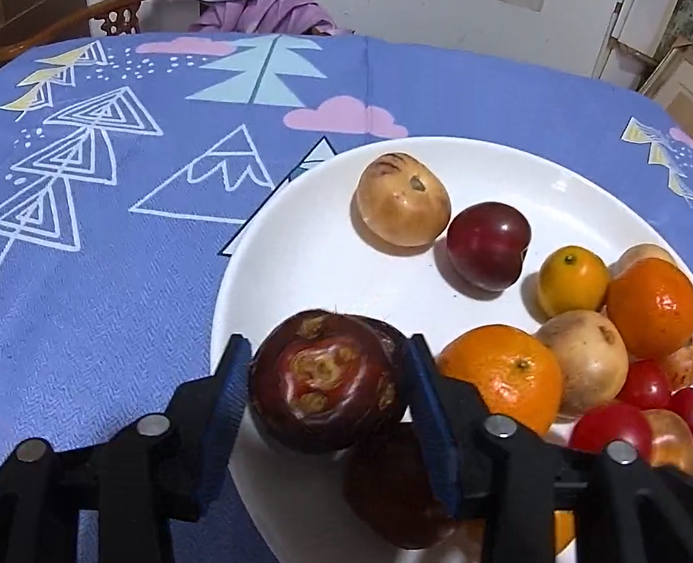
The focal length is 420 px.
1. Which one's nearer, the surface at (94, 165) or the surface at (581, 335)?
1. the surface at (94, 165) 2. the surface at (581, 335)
2
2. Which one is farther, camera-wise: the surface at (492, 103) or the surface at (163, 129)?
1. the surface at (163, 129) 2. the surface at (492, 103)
2
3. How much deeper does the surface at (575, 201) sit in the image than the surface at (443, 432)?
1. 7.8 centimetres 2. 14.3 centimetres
2
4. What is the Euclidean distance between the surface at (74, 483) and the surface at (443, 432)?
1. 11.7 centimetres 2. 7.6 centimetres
2
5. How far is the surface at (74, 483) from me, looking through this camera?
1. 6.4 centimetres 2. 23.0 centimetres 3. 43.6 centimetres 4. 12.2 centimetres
1
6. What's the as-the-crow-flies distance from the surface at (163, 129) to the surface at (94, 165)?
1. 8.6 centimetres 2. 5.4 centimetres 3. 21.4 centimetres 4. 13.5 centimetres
2
